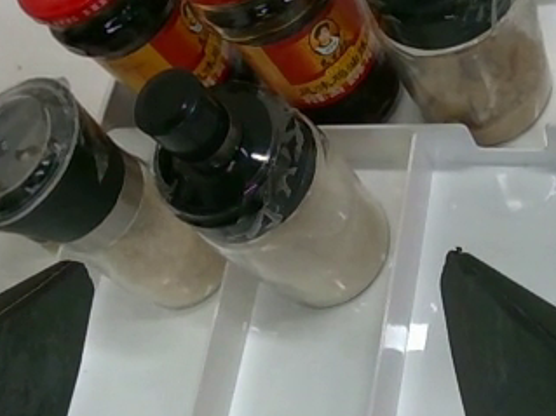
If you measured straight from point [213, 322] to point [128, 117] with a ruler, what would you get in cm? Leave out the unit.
14
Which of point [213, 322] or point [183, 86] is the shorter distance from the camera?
point [183, 86]
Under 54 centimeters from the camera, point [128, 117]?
yep
